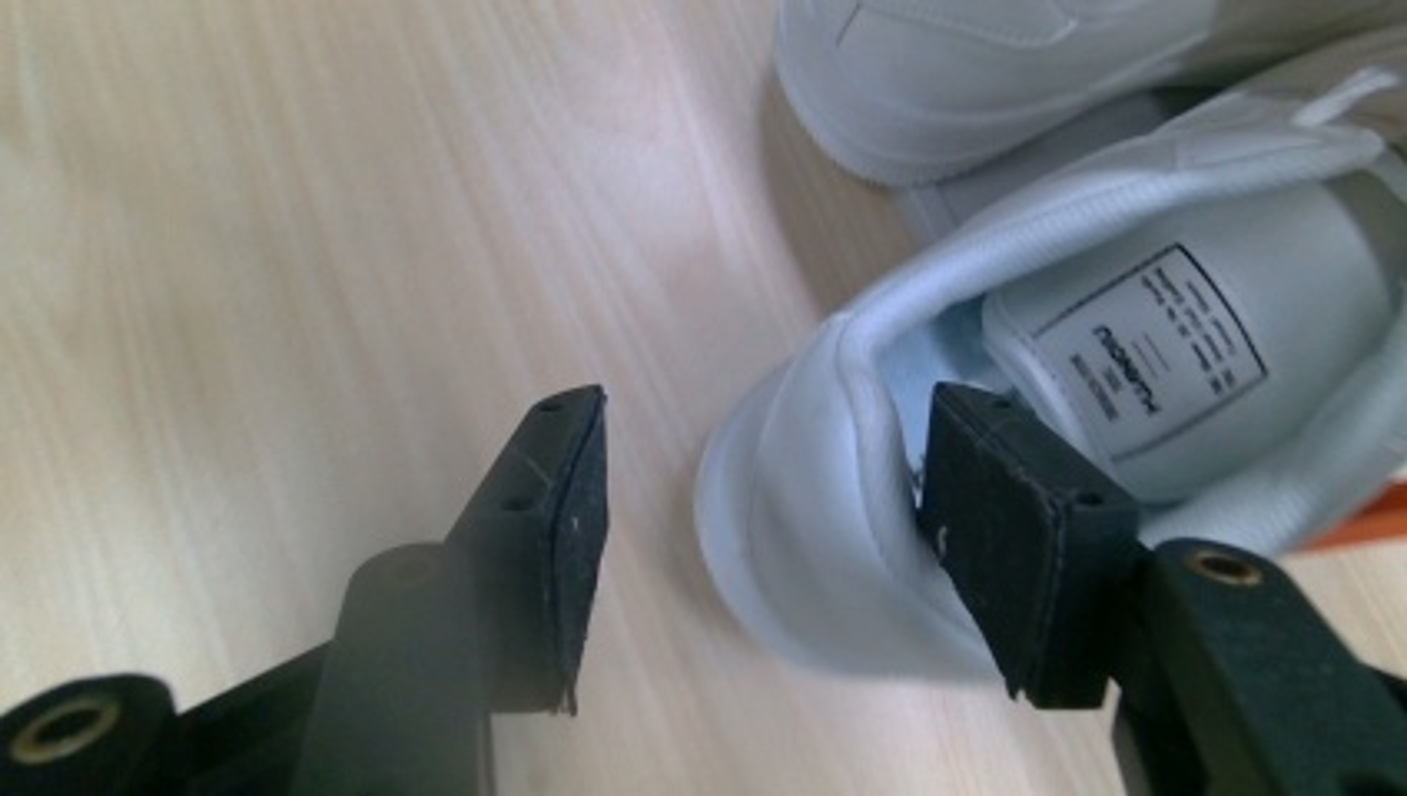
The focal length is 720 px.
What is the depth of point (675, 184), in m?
0.233
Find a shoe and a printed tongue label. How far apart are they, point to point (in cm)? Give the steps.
Shoe: pixel (1282, 449), depth ~ 12.7 cm
Printed tongue label: pixel (1146, 339), depth ~ 14.3 cm
Difference in the image plane ~ 2.5 cm
Depth difference = 14.3 - 12.7 = 1.6 cm
Straight-line distance = sqrt(difference in the image plane**2 + depth difference**2) = sqrt(2.5**2 + 1.6**2) = 3.0 cm
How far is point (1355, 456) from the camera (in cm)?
12.3
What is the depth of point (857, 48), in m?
0.191
